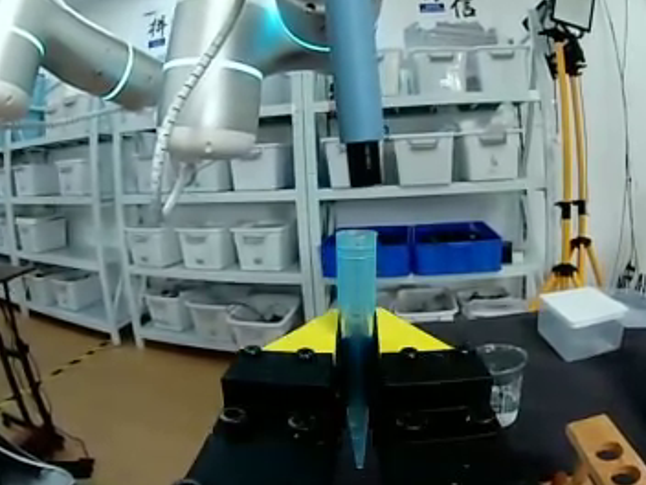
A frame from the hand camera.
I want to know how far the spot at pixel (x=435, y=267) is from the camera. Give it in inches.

67.7 inches

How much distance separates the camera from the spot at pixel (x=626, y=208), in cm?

199.1 centimetres

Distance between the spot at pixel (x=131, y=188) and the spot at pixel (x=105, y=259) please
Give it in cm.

49.9 centimetres

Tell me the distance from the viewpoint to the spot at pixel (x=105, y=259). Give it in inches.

86.5 inches

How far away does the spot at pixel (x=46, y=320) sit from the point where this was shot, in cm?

251.5 centimetres

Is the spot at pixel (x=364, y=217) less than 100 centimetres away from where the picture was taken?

no

